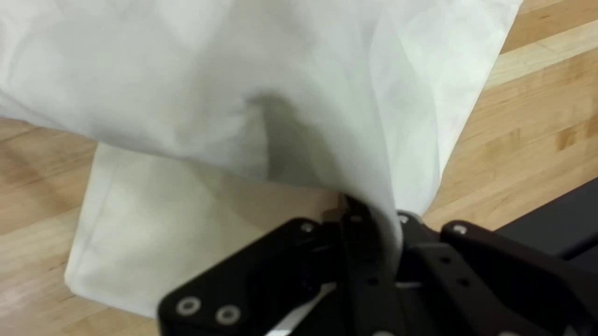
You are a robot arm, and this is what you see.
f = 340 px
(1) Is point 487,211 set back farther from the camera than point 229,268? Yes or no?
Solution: Yes.
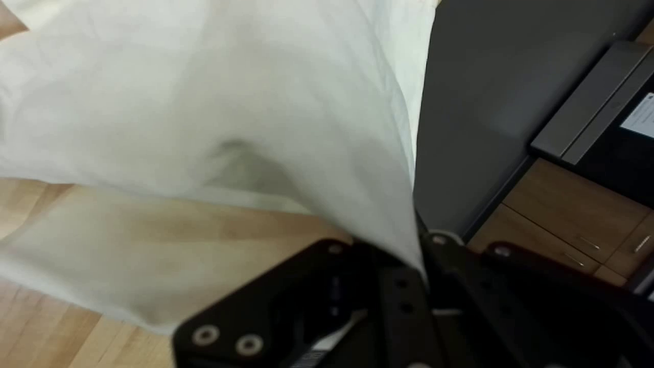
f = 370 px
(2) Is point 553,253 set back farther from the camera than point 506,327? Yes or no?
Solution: Yes.
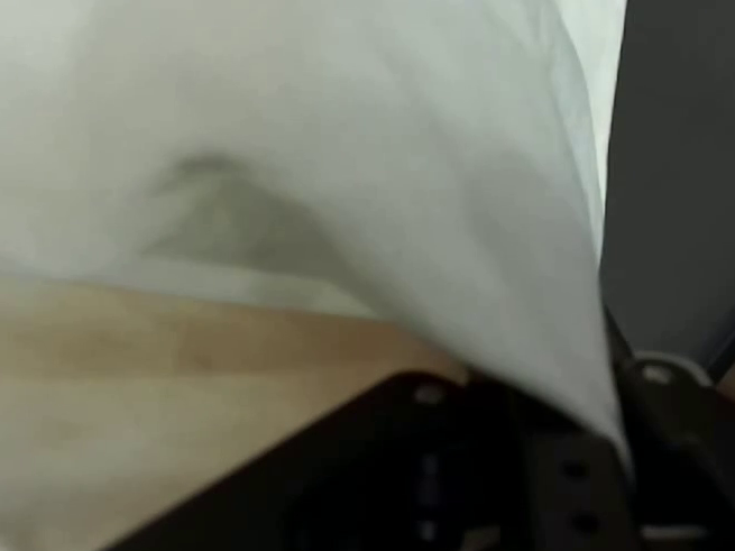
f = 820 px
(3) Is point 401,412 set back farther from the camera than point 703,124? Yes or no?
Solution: No.
